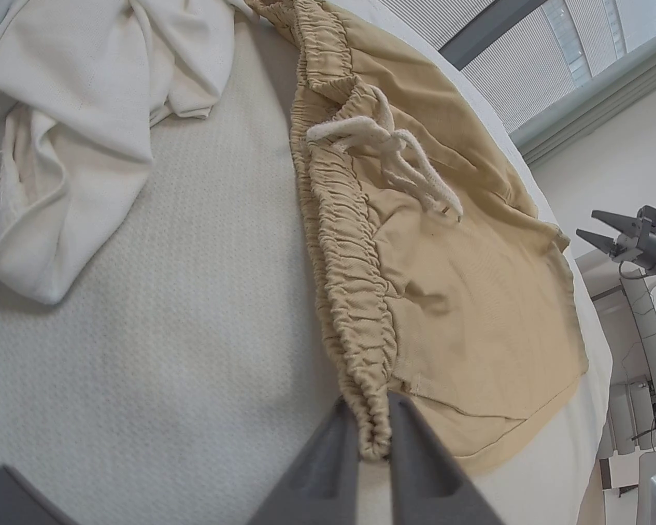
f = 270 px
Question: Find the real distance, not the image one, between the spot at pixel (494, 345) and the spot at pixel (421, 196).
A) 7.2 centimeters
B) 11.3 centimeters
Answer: B

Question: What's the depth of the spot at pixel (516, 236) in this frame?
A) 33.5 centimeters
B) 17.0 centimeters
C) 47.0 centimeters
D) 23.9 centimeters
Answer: D

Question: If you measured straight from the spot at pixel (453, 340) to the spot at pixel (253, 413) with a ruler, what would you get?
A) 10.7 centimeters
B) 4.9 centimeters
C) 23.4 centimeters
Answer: A

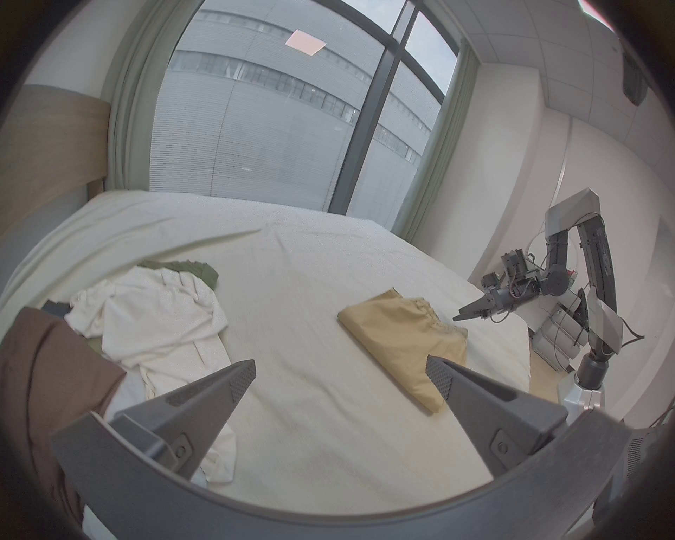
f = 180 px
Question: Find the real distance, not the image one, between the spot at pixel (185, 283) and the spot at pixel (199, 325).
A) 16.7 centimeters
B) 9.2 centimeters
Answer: B

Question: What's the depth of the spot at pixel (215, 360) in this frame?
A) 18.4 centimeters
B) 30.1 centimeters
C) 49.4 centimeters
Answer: A

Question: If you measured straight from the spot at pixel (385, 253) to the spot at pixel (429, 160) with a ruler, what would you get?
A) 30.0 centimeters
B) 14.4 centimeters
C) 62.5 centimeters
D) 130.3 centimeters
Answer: D

